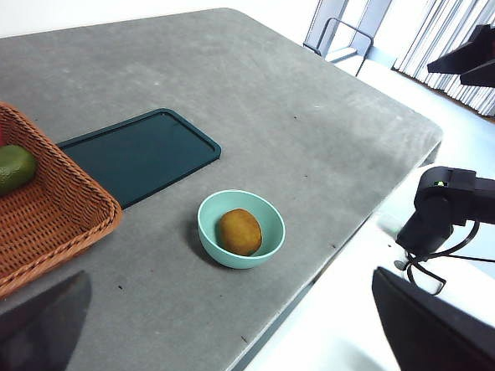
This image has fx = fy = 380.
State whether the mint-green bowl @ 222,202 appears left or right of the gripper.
Left

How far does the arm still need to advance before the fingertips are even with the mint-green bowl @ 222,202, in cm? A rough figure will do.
Approx. 40 cm

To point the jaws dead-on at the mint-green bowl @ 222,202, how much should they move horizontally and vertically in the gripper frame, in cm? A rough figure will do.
Left: 2 cm; down: 14 cm

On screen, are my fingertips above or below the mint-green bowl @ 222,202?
Below

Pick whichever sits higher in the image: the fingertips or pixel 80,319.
The fingertips

